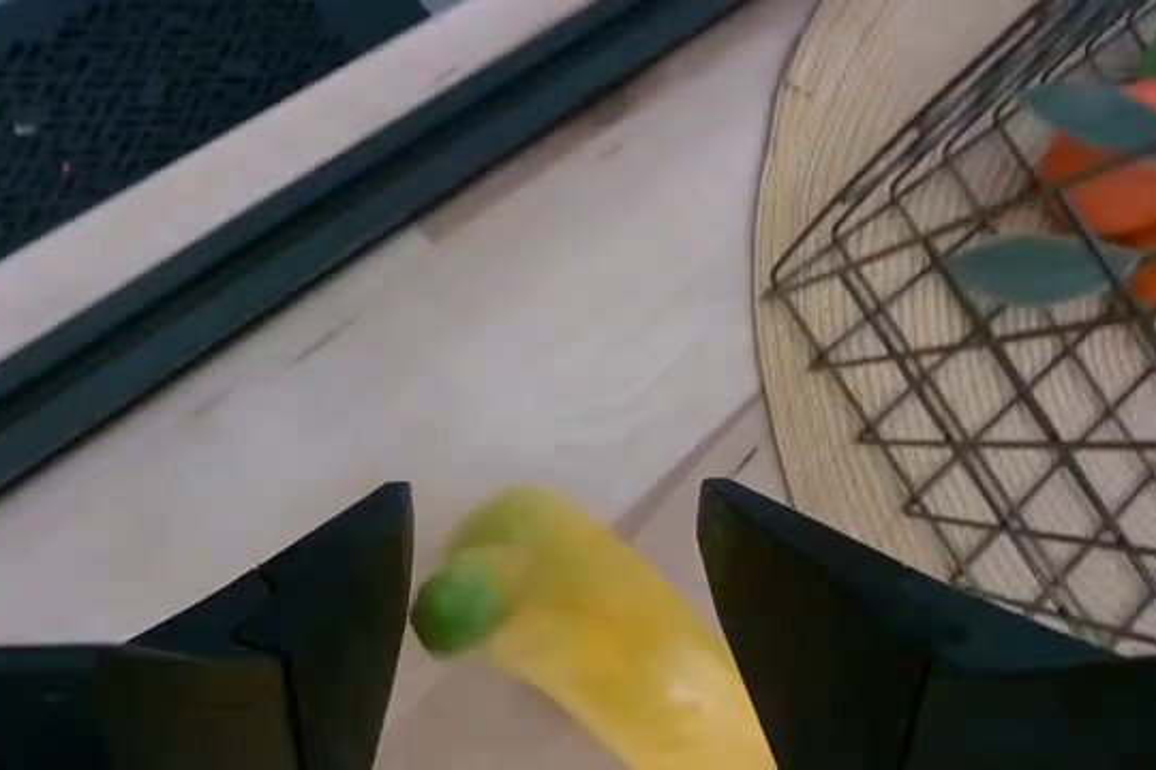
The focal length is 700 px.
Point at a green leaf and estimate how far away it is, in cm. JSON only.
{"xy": [1092, 110], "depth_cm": 19.4}
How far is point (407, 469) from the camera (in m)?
0.175
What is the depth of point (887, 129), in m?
0.227
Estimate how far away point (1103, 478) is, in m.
0.225
